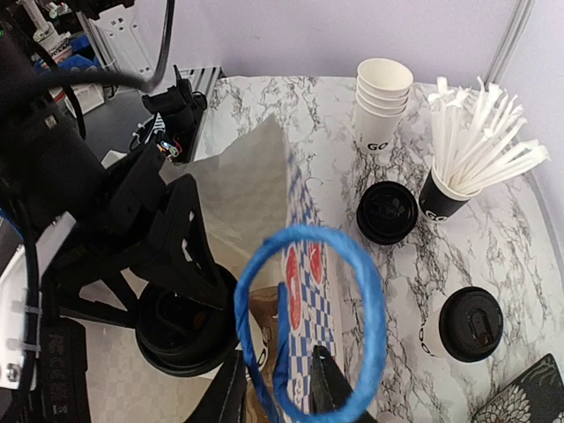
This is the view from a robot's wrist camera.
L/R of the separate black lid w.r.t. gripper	Right
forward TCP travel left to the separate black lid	332 mm
